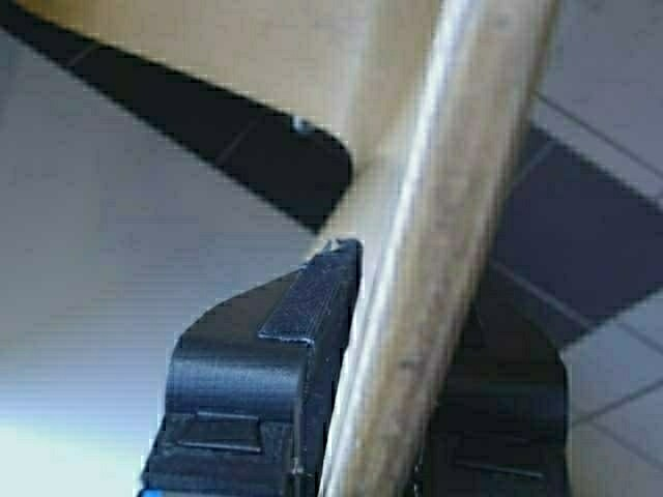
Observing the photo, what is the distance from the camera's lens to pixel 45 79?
96.5 cm

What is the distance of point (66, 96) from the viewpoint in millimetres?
969

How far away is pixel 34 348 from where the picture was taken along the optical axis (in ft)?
2.532

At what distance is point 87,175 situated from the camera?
0.924 metres

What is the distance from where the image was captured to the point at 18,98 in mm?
930

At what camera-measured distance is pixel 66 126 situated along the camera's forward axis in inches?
37.28

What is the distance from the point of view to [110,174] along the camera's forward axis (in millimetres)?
942

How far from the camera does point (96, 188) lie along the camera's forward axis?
0.920 m

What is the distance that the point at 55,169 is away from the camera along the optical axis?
906 millimetres
